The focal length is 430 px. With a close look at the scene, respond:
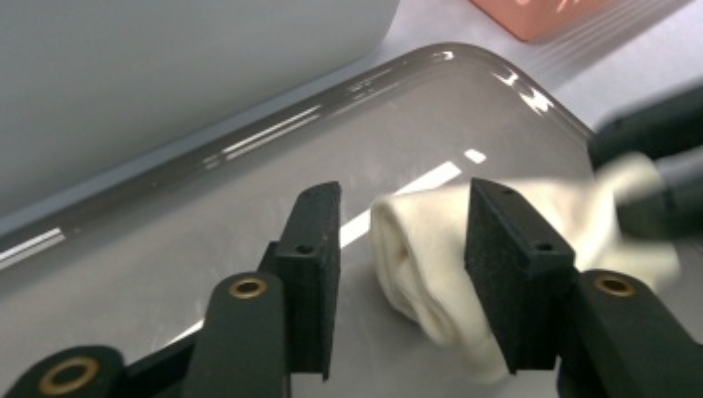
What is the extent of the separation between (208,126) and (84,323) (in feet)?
0.243

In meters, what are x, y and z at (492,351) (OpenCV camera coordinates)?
(0.031, 0.034, 0.095)

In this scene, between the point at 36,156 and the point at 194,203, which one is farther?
the point at 194,203

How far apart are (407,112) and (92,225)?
4.74 inches

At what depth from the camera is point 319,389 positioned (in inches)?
4.75

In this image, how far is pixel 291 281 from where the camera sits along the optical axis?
7.3cm

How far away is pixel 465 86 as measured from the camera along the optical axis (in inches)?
7.49

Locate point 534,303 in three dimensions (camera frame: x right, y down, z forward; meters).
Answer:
(0.030, 0.017, 0.070)

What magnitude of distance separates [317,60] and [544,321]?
13.1cm

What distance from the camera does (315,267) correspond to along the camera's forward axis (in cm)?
7.2

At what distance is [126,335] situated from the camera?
121 millimetres

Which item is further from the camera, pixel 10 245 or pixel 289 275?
pixel 10 245

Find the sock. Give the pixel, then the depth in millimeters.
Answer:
(427, 253), 96 millimeters

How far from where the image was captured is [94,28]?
100mm

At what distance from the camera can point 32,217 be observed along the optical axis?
0.433ft

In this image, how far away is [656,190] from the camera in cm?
10.6

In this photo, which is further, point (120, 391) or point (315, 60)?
point (315, 60)

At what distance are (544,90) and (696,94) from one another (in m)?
0.075
